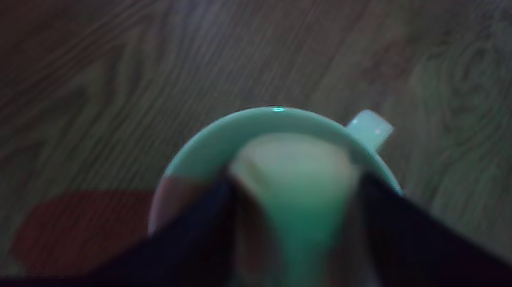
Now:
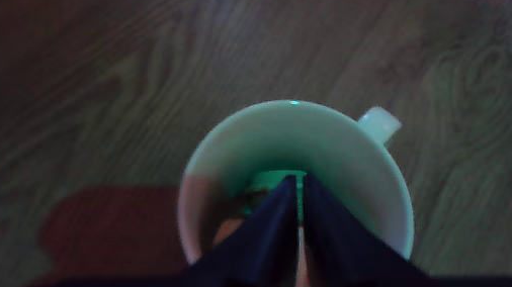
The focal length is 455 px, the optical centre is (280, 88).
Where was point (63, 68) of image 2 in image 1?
[22, 79]
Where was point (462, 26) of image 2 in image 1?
[448, 22]
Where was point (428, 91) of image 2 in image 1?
[416, 90]
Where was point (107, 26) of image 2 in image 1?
[71, 32]
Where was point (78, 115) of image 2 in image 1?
[40, 130]
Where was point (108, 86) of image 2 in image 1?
[73, 97]
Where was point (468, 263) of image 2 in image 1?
hidden
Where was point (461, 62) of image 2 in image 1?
[449, 59]
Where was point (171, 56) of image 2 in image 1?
[142, 62]
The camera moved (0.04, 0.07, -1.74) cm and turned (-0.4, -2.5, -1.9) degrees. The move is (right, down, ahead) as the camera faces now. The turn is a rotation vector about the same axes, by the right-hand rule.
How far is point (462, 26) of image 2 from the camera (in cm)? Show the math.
In image 1: (448, 22)
Lens distortion: small
Corrected for the turn = (448, 22) rotated by (0.4, 2.5, 1.9) degrees = (473, 24)
Disparity in x = 473 - 462 = 11 px
Pixels from centre = 473 - 280 = 193 px
Depth = (focal length * move right - pixels from centre * move ahead) / disparity = (455 * 0.04 - 193 * (-1.74)) / 11 = (18.2 - (-335.82)) / 11 = 354.02 / 11 = 32.2 cm
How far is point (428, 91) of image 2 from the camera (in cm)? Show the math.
In image 1: (416, 90)
Lens distortion: small
Corrected for the turn = (416, 90) rotated by (0.4, 2.5, 1.9) degrees = (438, 92)
Disparity in x = 438 - 428 = 10 px
Pixels from centre = 438 - 280 = 158 px
Depth = (focal length * move right - pixels from centre * move ahead) / disparity = (455 * 0.04 - 158 * (-1.74)) / 10 = (18.2 - (-274.92)) / 10 = 293.12 / 10 = 29.3 cm
